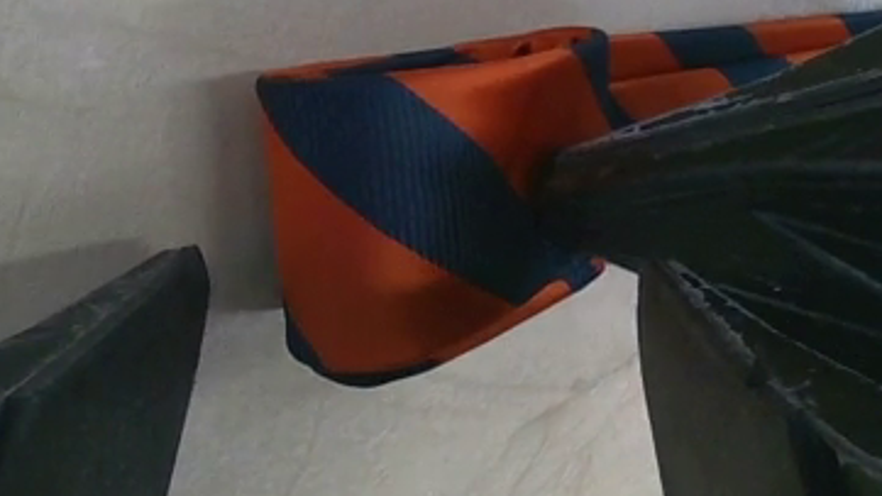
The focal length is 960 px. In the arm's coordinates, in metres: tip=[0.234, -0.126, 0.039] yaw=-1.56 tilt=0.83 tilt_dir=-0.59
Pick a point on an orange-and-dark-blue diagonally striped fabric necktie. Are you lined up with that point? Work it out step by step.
Orange-and-dark-blue diagonally striped fabric necktie: at (409, 157)
Spot straight below the gripper: (417, 272)
Gap right in the image ≈ -0.002 m
Gap up in the image ≈ 0.019 m
Image right, in the arm's axes = (cos(yaw), sin(yaw)) = (cos(-1.56), sin(-1.56)) = (0.011, -1.000)
Image up, in the arm's axes = (-sin(yaw), cos(yaw)) = (1.000, 0.011)
Move = gap right × image right + gap up × image up = -0.002 × (0.011, -1.000) + 0.019 × (1.000, 0.011) = (0.019, 0.002) m
New position = tip + move = (0.234, -0.126) + (0.019, 0.002) = (0.253, -0.124) m
Distance to move = √(0.019² + 0.002²) = 0.019 m
Lined up (within 0.02 m)? 0.019 < 0.02, so yes
